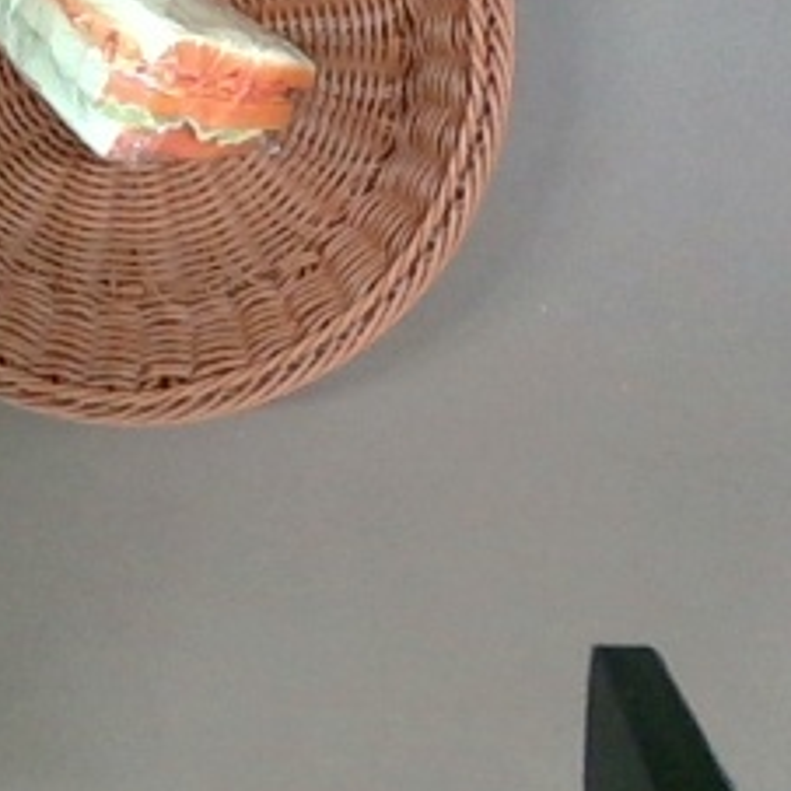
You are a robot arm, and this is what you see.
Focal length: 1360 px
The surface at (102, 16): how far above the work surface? 117 mm
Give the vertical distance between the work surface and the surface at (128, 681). 0 mm
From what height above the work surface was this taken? 558 mm
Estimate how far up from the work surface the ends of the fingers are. 411 mm
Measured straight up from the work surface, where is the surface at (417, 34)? 21 mm
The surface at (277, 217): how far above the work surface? 17 mm
